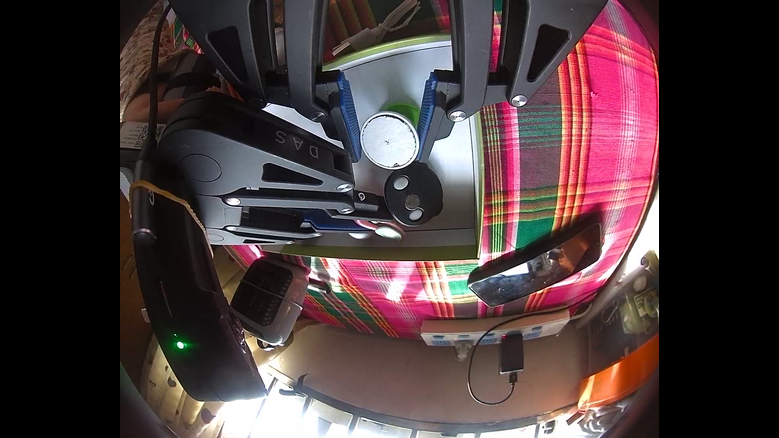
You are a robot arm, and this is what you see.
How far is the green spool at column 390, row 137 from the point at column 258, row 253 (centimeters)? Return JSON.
{"answer_cm": 34.5}

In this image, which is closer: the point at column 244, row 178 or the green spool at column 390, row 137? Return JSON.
{"answer": "point at column 244, row 178"}

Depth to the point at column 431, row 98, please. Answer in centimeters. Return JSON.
{"answer_cm": 7.4}

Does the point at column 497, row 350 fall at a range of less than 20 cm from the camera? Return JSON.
{"answer": false}

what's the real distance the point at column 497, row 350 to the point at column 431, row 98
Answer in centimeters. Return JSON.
{"answer_cm": 49.3}

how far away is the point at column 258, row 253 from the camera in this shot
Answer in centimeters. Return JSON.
{"answer_cm": 32.2}

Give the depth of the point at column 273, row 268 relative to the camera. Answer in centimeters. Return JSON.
{"answer_cm": 27.6}

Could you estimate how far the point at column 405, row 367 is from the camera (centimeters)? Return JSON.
{"answer_cm": 37.0}

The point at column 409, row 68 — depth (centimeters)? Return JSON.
{"answer_cm": 10.7}

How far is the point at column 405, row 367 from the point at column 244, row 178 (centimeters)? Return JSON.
{"answer_cm": 48.8}

